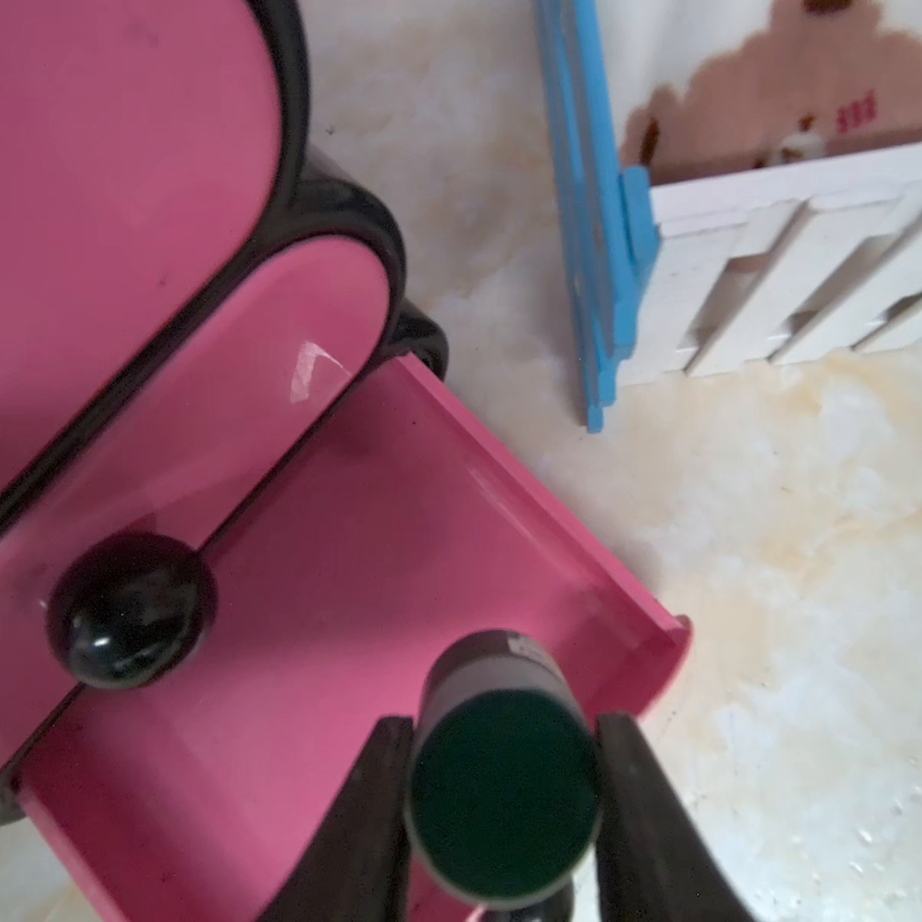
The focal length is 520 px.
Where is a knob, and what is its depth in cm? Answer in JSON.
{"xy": [129, 616], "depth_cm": 10.3}
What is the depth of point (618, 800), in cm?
7.2
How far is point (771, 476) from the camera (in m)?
0.198
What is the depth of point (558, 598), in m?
0.186
